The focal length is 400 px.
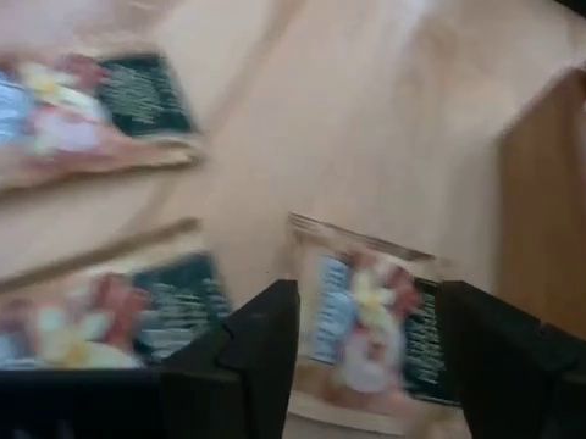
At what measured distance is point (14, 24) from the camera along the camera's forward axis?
0.531ft

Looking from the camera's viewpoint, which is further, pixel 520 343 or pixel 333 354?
pixel 333 354

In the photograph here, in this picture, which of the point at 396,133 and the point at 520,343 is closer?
the point at 520,343

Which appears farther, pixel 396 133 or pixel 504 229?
pixel 396 133

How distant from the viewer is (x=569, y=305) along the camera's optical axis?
11.6cm

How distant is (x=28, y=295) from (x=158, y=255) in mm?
35

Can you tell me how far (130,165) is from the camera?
0.455 ft

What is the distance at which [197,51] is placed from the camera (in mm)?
181

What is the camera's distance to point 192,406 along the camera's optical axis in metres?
0.042

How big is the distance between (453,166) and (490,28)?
150 millimetres

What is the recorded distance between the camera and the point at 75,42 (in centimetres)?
16.2

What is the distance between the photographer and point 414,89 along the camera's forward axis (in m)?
0.210

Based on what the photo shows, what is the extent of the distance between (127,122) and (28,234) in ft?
0.158

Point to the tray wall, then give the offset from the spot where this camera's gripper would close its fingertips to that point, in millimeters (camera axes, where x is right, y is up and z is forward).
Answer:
[547,209], offset (79, 23, 38)

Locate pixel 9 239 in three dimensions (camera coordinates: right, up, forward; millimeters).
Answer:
(-82, -6, 123)

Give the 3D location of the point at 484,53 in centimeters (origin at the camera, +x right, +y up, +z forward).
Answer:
(12.6, 11.0, 24.9)

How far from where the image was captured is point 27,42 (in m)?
0.159

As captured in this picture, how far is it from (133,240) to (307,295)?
5.9cm
